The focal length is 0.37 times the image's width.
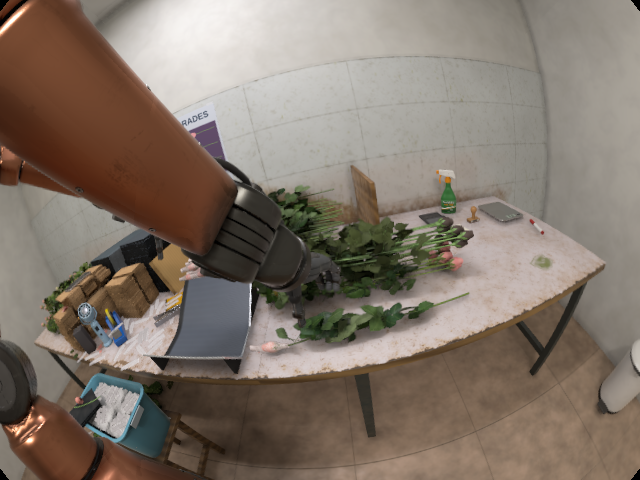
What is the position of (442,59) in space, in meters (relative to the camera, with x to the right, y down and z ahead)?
(0.629, -0.927, 0.852)

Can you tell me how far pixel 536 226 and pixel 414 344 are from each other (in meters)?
0.84

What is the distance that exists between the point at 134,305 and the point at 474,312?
1.24m

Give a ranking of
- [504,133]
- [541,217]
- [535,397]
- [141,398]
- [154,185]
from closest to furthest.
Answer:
[154,185], [141,398], [535,397], [504,133], [541,217]

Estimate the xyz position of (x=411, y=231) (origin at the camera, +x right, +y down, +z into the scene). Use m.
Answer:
(0.238, -0.022, 0.585)

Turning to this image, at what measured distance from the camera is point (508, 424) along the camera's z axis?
0.64 meters

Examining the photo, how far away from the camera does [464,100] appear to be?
3.092 feet

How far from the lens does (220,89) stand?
92.2 centimetres

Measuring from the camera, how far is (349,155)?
1084 millimetres

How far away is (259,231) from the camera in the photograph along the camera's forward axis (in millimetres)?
172

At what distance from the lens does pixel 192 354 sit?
574 mm

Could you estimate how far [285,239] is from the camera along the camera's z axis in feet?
0.70

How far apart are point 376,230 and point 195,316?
2.136 feet

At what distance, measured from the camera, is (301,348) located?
567 mm

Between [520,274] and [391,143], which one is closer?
[520,274]

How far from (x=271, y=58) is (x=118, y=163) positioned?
116.7 cm

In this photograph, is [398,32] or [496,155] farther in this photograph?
[496,155]

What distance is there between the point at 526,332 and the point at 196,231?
153.8 centimetres

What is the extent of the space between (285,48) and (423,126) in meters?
0.78

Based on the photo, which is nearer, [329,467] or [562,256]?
[562,256]

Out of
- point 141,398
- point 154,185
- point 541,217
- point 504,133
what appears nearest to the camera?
point 154,185

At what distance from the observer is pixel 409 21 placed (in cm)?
77.2

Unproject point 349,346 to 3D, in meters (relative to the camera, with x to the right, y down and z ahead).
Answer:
(0.073, 0.263, 0.542)
